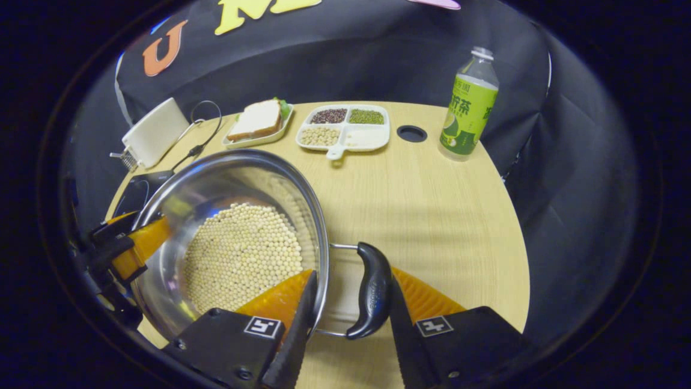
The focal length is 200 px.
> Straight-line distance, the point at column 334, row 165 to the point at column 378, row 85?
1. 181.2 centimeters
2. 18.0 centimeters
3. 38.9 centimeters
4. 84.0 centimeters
3
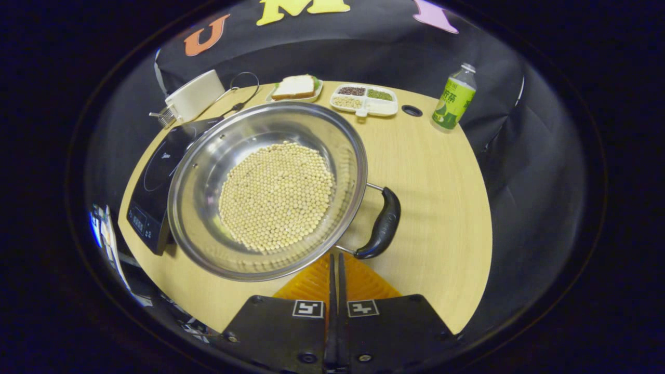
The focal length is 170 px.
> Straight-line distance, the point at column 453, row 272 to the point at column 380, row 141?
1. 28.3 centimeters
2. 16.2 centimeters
1
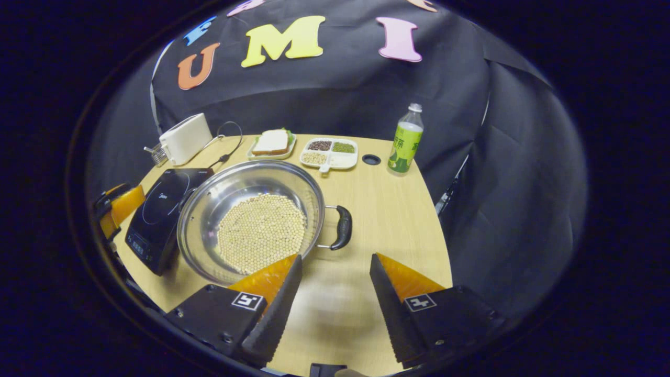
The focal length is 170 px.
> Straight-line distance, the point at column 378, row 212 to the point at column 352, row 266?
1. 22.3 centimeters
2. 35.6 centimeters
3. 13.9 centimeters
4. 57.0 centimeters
3
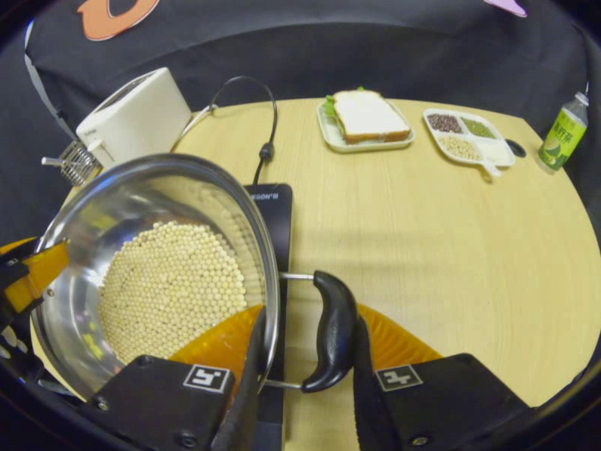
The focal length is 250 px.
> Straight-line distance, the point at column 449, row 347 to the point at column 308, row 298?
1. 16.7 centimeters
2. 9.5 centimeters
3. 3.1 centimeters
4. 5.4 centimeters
1
